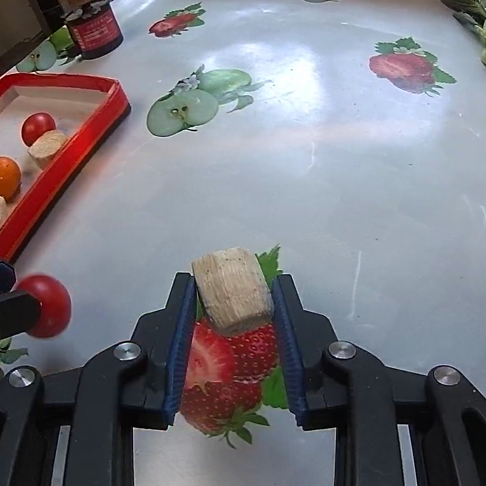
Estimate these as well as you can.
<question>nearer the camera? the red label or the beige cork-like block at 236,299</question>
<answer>the beige cork-like block</answer>
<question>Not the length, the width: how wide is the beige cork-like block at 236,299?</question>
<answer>~2.2 centimetres</answer>
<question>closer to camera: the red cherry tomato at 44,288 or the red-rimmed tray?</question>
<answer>the red cherry tomato</answer>
